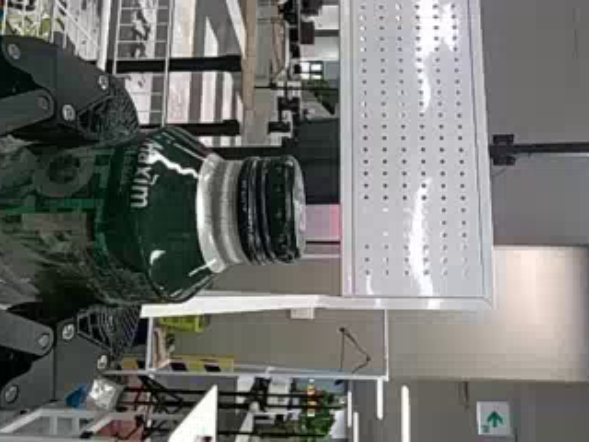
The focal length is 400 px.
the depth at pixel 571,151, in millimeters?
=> 1426
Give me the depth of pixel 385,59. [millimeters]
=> 547
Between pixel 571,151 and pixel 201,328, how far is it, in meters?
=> 1.667
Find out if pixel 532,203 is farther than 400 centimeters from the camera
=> No.
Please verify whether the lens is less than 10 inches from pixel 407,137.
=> No.
